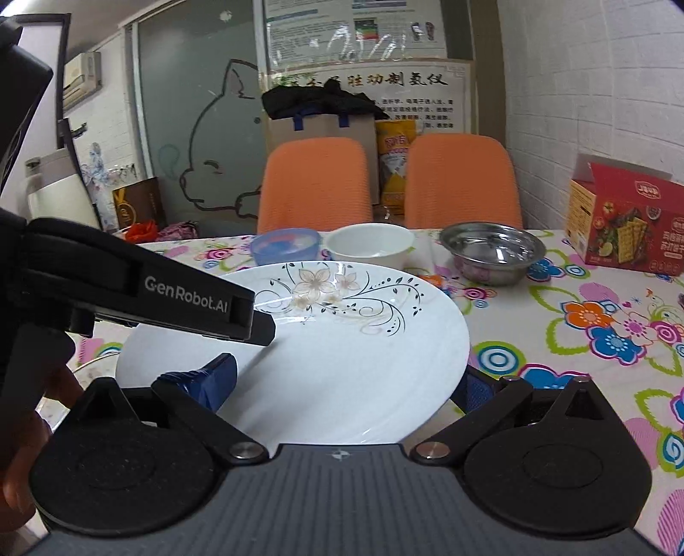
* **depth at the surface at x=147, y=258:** 3.0 in
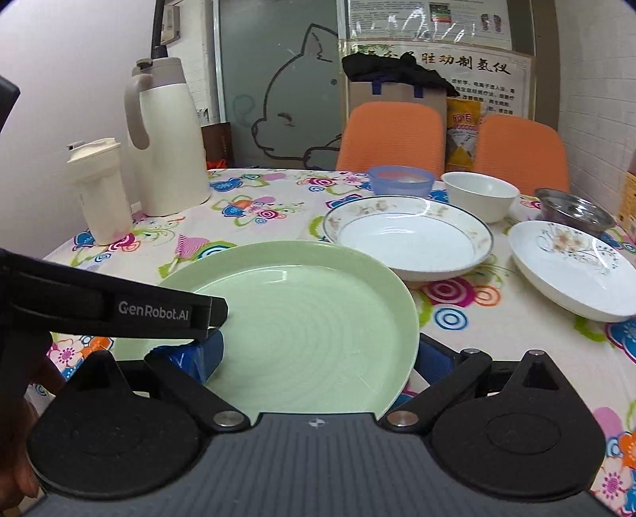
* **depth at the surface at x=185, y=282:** 7.0 in
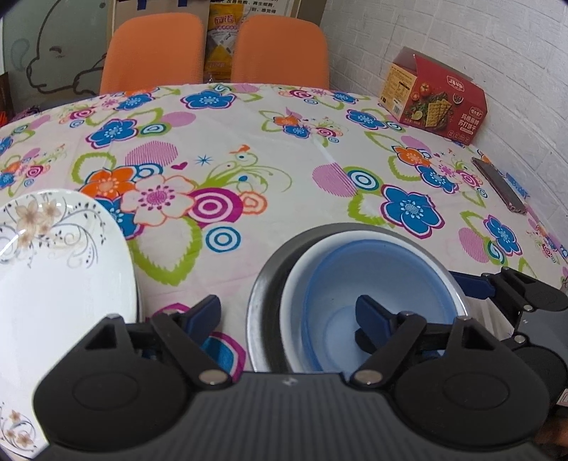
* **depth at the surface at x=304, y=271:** 5.1 in
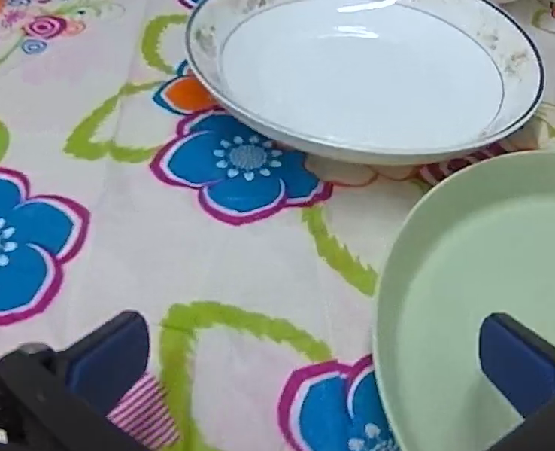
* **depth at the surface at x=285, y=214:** 8.6 in
